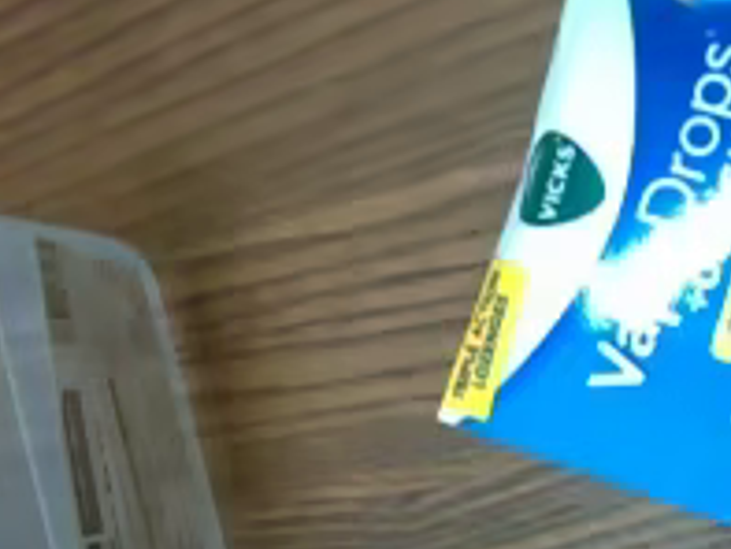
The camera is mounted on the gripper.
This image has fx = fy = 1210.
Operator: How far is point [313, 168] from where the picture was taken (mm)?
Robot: Roughly 311 mm
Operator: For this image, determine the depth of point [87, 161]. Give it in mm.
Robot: Roughly 340 mm
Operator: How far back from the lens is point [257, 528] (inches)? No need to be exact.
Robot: Roughly 12 in
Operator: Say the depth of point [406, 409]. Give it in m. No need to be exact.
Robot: Roughly 0.30 m
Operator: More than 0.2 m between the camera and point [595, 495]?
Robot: Yes
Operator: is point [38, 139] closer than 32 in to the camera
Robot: Yes
